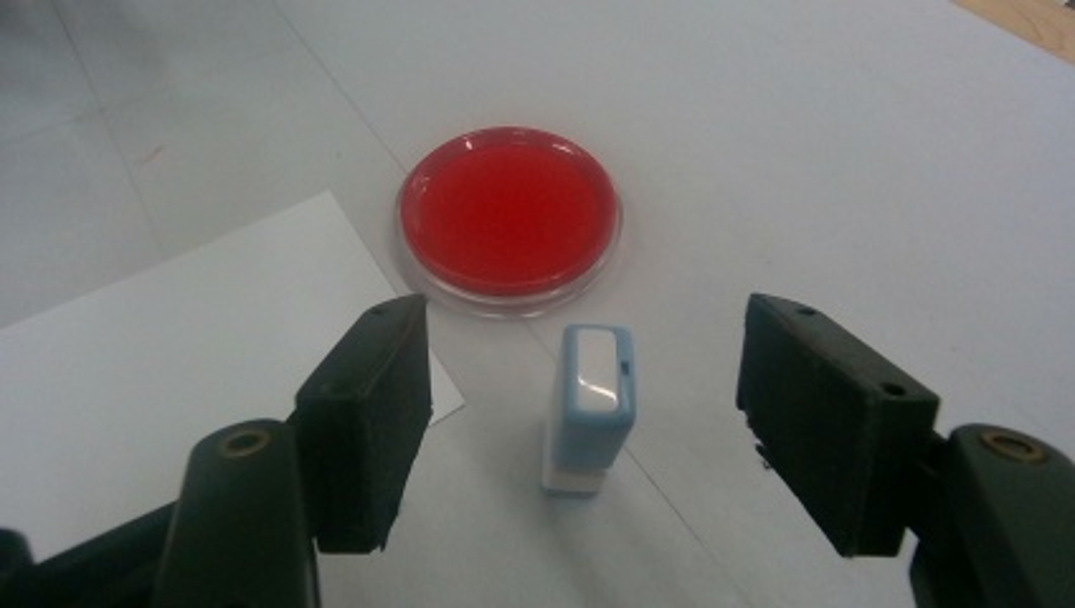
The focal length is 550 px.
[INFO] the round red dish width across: 0.075 meters
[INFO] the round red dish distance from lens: 0.196 meters
